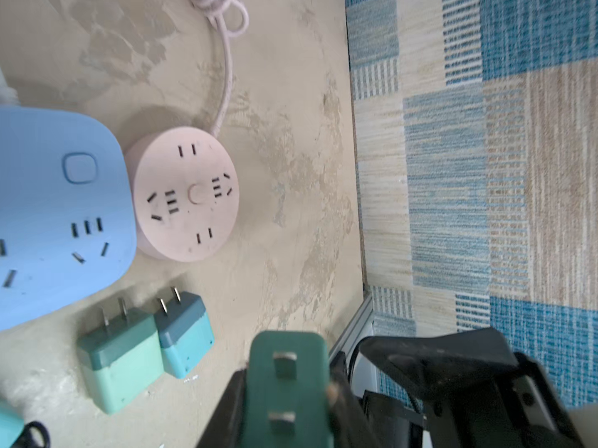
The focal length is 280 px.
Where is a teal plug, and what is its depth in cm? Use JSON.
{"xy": [119, 353], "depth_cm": 17.6}
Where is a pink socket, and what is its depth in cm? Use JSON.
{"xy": [183, 174], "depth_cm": 21.5}
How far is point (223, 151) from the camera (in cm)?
24.9
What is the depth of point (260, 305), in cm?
33.6
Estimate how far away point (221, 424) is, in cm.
6.6
